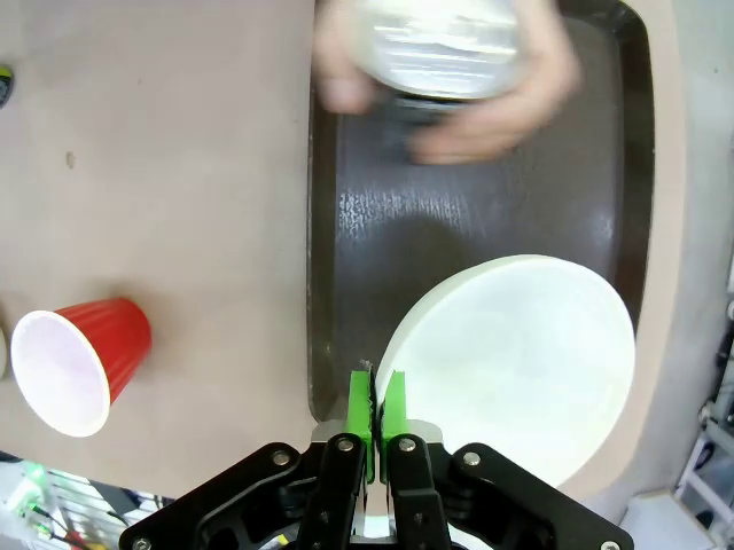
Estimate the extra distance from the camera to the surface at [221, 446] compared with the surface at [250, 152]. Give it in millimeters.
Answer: 58
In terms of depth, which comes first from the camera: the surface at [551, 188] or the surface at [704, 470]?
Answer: surface at [551, 188]
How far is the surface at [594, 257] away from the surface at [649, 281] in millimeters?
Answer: 78
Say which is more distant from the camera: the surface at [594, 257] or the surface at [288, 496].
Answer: surface at [594, 257]
